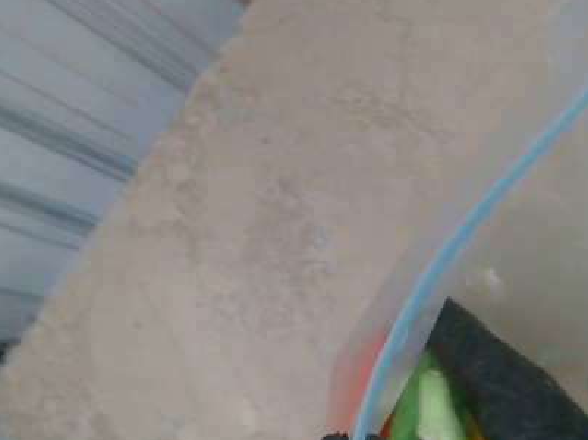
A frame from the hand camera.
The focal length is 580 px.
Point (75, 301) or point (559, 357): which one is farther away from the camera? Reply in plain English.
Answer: The more distant is point (75, 301).
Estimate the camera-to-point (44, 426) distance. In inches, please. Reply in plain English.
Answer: Looks like 20.6 inches.
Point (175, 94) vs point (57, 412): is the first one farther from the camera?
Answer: Yes
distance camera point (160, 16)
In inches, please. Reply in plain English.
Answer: Maybe 22.2 inches.
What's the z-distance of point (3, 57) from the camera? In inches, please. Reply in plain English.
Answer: Depth: 20.2 inches.
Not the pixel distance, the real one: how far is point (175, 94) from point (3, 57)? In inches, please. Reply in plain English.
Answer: Close to 6.2 inches.
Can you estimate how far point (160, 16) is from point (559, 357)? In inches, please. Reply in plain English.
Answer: My estimate is 18.2 inches.
